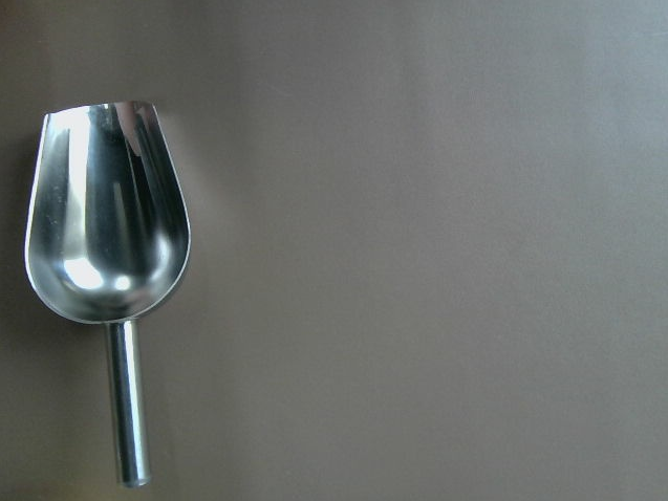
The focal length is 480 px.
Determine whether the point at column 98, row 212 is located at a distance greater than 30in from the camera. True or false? false
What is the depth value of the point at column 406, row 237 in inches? roughly 13in
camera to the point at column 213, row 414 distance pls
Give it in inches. roughly 13in
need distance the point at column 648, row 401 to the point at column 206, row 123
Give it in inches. roughly 15in
